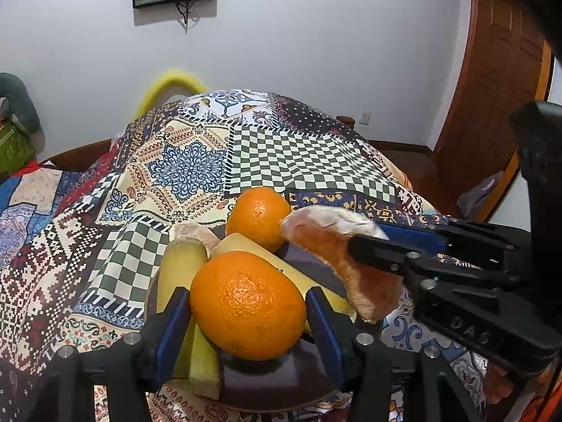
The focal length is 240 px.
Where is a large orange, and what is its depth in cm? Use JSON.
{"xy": [245, 305], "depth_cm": 9.7}
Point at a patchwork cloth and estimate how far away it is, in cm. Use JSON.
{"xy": [76, 282], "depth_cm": 18.4}
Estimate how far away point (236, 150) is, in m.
0.382
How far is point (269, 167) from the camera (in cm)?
35.4
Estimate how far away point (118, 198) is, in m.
0.280
